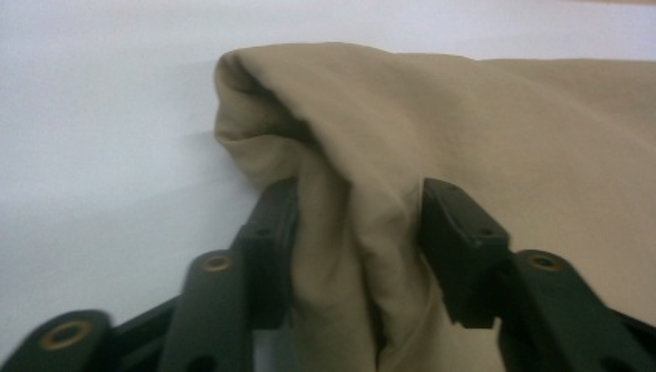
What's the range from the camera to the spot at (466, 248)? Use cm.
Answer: roughly 6.9 centimetres
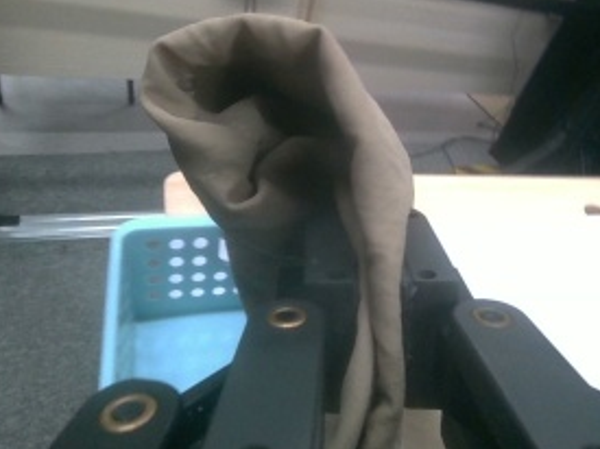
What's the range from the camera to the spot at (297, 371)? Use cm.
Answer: roughly 6.1 centimetres
